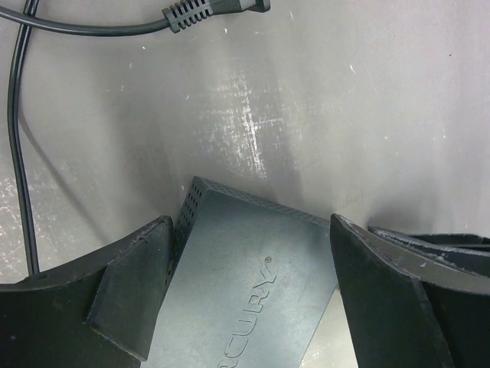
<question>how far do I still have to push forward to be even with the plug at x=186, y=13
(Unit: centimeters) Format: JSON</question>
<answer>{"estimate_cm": 4.9}</answer>
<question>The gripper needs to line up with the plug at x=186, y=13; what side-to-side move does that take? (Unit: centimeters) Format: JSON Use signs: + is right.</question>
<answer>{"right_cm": -2.7}</answer>
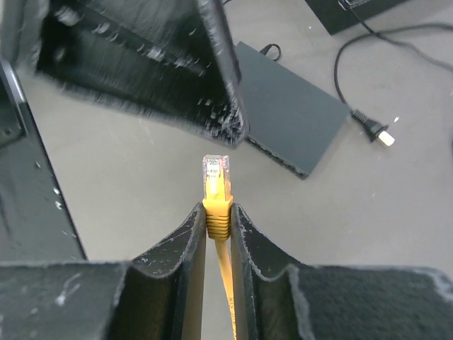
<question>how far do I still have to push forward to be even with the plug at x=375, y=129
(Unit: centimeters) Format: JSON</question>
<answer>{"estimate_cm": 16.4}</answer>
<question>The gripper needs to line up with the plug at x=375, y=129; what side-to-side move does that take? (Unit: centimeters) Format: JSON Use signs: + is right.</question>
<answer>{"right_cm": 17.8}</answer>
